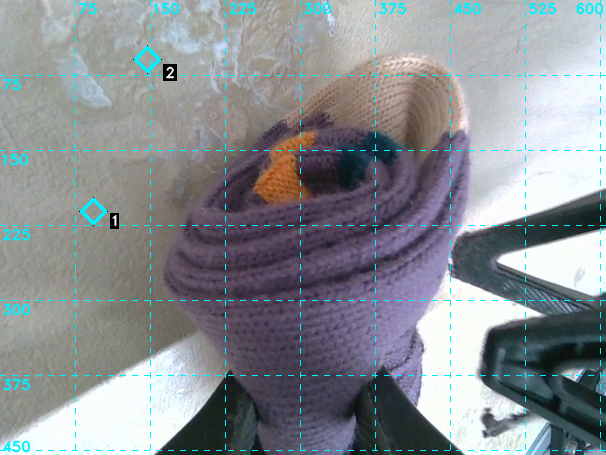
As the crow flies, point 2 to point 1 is 3.7 centimeters.
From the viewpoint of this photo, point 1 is 8.3 centimeters away.
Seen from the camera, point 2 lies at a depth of 8.3 centimeters.
